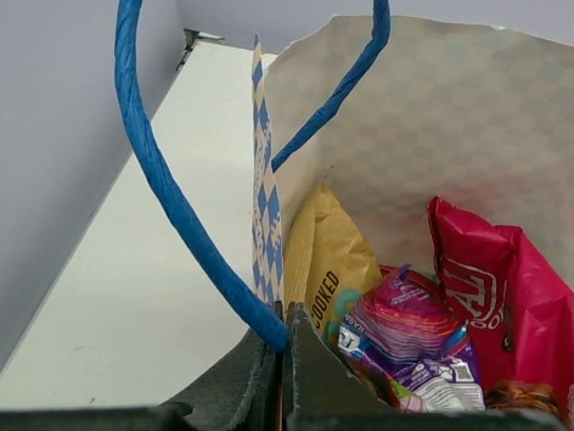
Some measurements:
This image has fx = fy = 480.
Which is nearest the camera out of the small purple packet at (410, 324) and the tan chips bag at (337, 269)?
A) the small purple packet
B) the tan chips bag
A) the small purple packet

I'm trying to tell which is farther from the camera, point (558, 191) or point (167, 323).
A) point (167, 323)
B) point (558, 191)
A) point (167, 323)

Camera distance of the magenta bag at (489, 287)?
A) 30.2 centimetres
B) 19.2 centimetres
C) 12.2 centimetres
A) 30.2 centimetres

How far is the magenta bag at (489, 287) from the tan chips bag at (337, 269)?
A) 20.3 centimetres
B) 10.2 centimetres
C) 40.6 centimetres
B) 10.2 centimetres

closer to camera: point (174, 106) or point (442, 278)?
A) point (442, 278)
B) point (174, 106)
A) point (442, 278)

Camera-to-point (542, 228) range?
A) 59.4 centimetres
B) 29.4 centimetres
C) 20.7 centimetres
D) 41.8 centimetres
B) 29.4 centimetres

